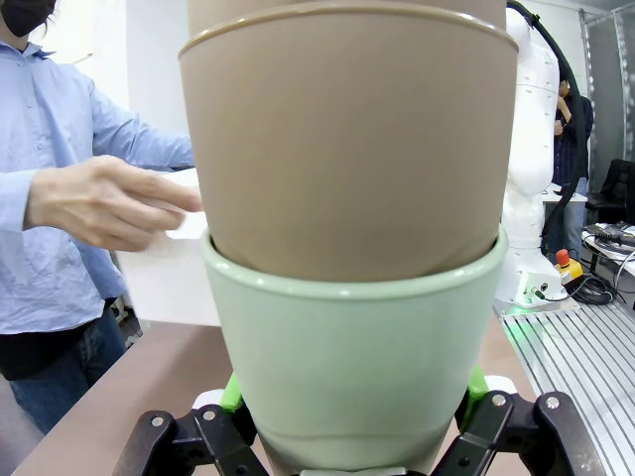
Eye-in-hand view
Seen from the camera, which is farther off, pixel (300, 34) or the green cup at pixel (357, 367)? The green cup at pixel (357, 367)
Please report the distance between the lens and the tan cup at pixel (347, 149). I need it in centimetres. 5.2 centimetres
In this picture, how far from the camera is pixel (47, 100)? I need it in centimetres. 45.5 centimetres
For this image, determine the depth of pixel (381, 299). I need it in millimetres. 60 millimetres
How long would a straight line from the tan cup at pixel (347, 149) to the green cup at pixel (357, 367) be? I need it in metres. 0.040 metres
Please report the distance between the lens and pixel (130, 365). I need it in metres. 0.487 metres
